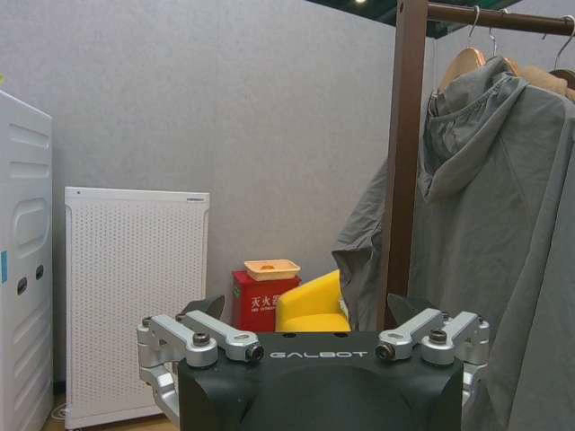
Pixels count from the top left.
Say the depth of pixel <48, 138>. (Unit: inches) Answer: Approximately 58.8 in.
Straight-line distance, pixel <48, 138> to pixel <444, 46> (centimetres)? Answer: Approximately 235.6 cm.
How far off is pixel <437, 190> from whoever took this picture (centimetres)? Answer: Approximately 54.9 cm.
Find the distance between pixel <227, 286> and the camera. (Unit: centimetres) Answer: Approximately 203.5 cm.
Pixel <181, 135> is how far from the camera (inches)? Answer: Approximately 72.9 in.
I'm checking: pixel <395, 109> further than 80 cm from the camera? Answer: No.
